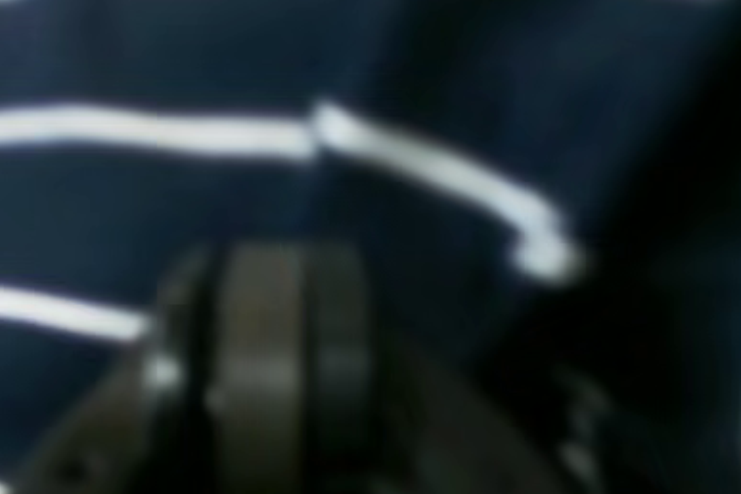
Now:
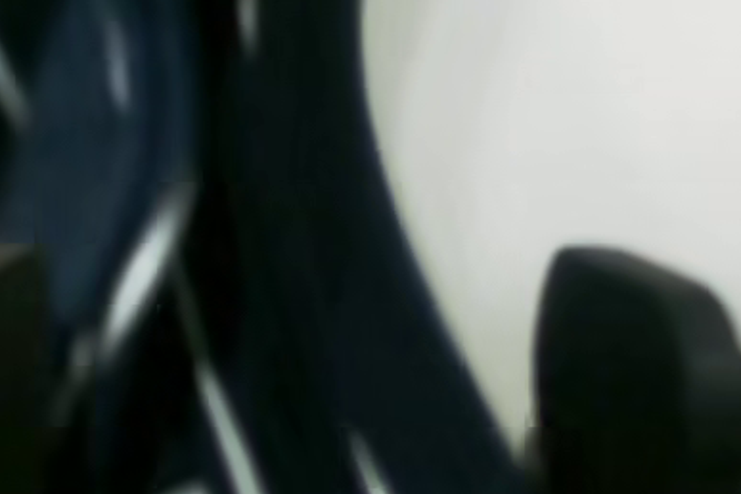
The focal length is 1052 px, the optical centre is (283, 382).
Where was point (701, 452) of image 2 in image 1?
on the gripper
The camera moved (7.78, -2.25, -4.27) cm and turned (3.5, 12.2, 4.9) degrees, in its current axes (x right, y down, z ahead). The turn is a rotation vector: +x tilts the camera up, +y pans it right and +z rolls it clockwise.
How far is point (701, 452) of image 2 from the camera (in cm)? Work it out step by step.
Same point in image 1: it moves with the camera, so can't triangulate
Estimated depth ~ 7.7 cm
